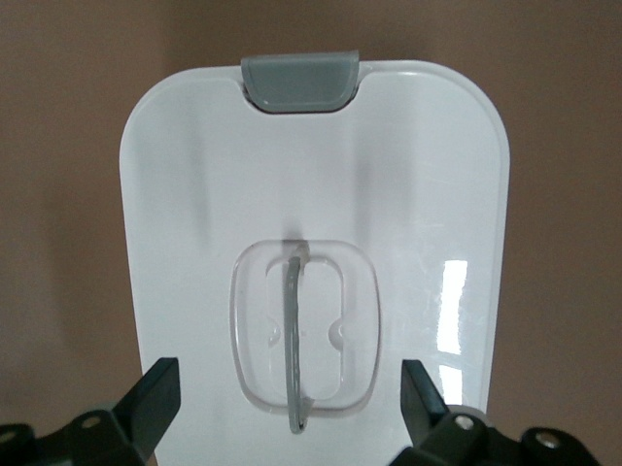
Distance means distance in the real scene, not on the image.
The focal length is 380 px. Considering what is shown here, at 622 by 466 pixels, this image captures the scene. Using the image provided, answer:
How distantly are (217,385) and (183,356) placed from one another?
31 mm

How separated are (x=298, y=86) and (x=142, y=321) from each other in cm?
18.2

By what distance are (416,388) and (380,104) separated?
147 millimetres

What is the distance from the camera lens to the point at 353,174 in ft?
0.71

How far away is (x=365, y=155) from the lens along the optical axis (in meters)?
0.21

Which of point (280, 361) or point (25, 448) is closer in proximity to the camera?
point (25, 448)

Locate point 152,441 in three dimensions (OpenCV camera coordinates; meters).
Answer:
(-0.055, 0.069, 0.127)

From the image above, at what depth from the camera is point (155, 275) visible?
0.803 feet

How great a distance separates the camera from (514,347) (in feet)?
1.27

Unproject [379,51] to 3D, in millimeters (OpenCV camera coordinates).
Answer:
(60, -170, 343)

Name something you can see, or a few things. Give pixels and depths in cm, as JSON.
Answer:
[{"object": "box", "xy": [408, 183], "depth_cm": 21.4}]

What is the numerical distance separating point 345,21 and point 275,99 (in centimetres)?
18.7

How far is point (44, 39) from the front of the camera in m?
0.37

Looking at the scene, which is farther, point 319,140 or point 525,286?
point 525,286

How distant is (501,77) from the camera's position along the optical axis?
337mm

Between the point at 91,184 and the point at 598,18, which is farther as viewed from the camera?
the point at 91,184

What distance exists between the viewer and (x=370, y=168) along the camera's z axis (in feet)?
0.70

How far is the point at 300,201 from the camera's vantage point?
22.4 cm
